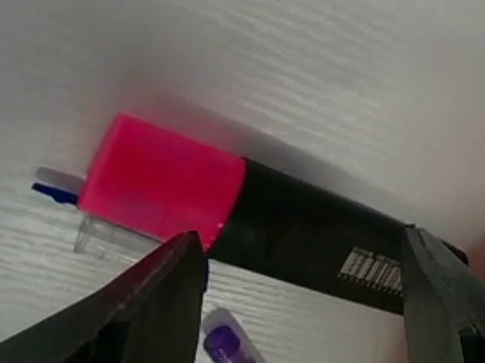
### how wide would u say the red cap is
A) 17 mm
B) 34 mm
B) 34 mm

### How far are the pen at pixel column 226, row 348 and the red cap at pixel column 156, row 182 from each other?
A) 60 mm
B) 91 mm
A) 60 mm

